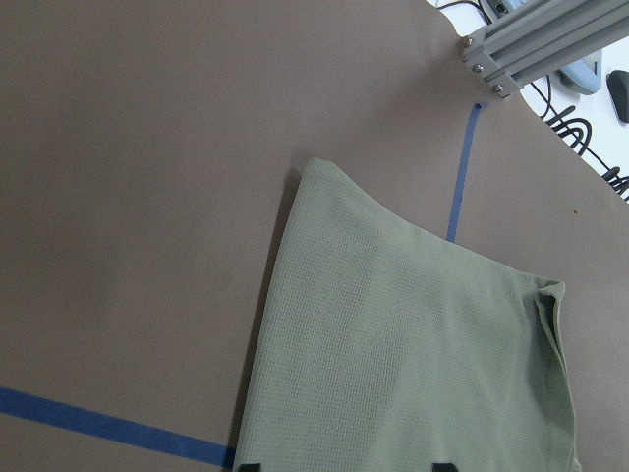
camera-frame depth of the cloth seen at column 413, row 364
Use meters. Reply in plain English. The camera is separated from the cloth seen at column 413, row 364 by 0.333 m.
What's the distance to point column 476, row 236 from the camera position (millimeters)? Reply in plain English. From where the picture was taken, point column 476, row 236 is about 404 mm away.
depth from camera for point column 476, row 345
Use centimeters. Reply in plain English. The camera sees point column 476, row 345 at a depth of 37.6 cm.
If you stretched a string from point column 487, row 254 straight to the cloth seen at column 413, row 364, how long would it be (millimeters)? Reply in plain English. The distance from point column 487, row 254 to the cloth seen at column 413, row 364 is 138 mm.
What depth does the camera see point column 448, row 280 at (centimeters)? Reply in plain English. Relative to the camera, point column 448, row 280 sits at a depth of 37.1 cm.
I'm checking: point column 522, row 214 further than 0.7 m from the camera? No
